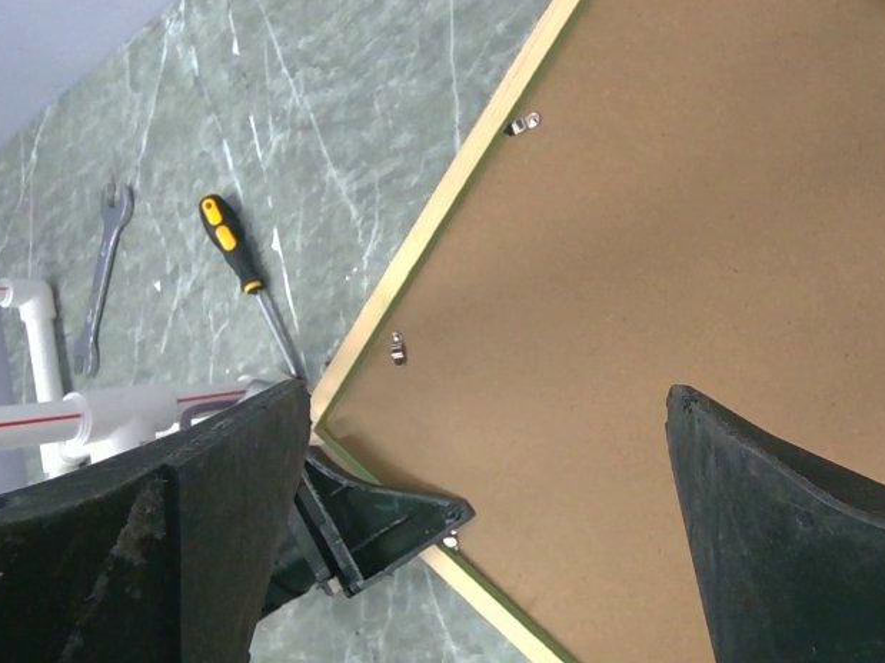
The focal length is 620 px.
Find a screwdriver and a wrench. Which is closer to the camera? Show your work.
Screwdriver: at (222, 223), depth ≈ 55.6 cm
Wrench: at (116, 197), depth ≈ 66.6 cm
Depths: 55.6 < 66.6
Closer: screwdriver
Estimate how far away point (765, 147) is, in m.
0.36
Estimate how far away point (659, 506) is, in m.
0.38
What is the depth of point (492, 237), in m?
0.43
